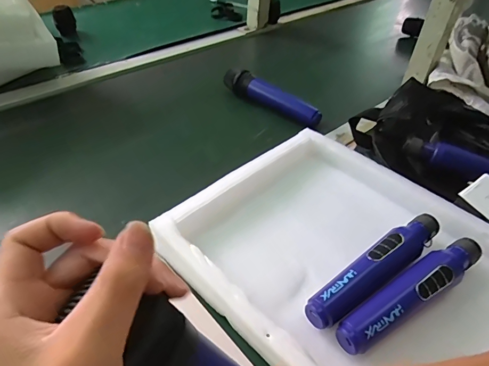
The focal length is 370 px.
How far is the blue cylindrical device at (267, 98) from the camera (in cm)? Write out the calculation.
Opposite edges: (224, 74), (318, 124)
Actual span ≈ 19.2 cm
Span in pixels = √((318 − 224)² + (124 − 74)²) = 106 px
Distance from the camera = focal length × actual span ÷ span in pixels = 370 × 19.2 ÷ 106 = 67.0 cm
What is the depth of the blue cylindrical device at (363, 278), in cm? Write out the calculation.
Opposite edges: (309, 320), (435, 218)
Actual span ≈ 17.0 cm
Span in pixels = √((435 − 309)² + (320 − 218)²) = 162 px
Distance from the camera = focal length × actual span ÷ span in pixels = 370 × 17.0 ÷ 162 = 38.8 cm
